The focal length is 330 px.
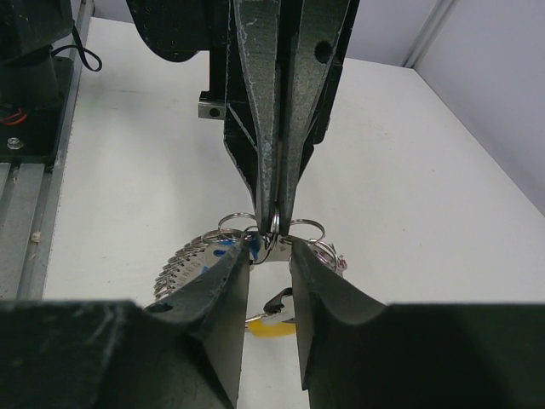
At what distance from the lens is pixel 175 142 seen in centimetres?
42.2

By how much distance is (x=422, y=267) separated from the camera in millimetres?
401

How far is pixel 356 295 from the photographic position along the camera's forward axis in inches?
3.34

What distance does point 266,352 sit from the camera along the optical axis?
28.8 cm

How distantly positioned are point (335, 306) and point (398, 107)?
662 mm

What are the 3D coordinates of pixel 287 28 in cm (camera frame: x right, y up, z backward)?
(0.6, 7.8, -14.4)

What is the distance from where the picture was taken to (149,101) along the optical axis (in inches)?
18.04

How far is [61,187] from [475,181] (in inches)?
23.85

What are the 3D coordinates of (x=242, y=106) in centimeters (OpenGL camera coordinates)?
(-1.7, 5.3, -17.3)

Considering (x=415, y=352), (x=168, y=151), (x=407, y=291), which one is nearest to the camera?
(x=415, y=352)

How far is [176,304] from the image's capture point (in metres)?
0.076

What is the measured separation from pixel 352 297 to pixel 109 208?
315mm

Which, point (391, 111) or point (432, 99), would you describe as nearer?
point (391, 111)

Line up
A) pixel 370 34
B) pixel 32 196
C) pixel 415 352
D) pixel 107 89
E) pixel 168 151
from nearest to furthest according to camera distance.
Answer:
pixel 415 352 → pixel 32 196 → pixel 168 151 → pixel 107 89 → pixel 370 34

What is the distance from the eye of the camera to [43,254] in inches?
11.40

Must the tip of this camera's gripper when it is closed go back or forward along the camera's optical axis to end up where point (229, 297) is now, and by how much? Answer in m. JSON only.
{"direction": "back", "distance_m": 0.067}

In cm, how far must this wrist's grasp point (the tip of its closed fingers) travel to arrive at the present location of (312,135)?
8.0

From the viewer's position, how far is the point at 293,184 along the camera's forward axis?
0.141m

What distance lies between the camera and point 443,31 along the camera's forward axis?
764mm

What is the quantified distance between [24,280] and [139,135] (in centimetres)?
20.8

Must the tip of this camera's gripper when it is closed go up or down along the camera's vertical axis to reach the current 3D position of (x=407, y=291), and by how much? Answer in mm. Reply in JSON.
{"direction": "down", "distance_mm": 78}

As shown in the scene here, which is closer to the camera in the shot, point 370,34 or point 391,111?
point 391,111

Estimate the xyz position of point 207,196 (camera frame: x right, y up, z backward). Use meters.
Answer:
(-0.076, 0.012, -0.380)

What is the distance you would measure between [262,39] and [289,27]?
0.014 metres

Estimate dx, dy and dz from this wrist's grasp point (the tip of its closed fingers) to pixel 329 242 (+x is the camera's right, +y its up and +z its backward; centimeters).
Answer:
(6.6, -2.4, -23.6)

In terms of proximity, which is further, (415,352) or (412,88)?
(412,88)

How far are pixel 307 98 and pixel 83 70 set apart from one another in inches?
17.83
